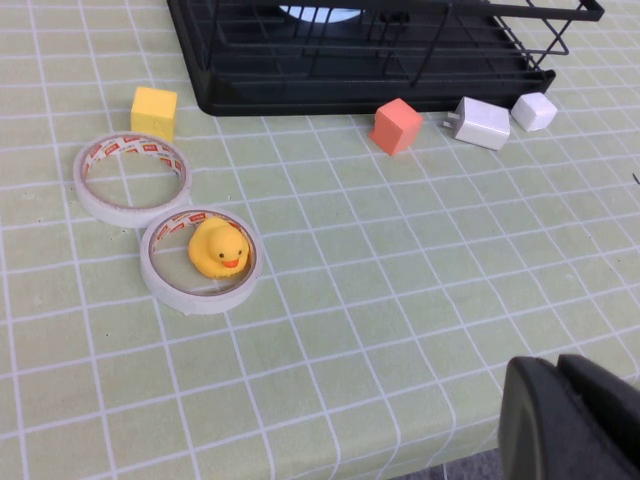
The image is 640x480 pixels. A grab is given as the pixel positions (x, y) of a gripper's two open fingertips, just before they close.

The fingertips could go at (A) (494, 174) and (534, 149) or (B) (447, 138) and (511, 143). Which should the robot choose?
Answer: B

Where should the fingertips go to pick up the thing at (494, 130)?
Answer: [[436, 119], [508, 151]]

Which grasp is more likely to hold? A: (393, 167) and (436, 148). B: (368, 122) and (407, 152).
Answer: B

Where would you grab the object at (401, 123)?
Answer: [[364, 117], [418, 152]]

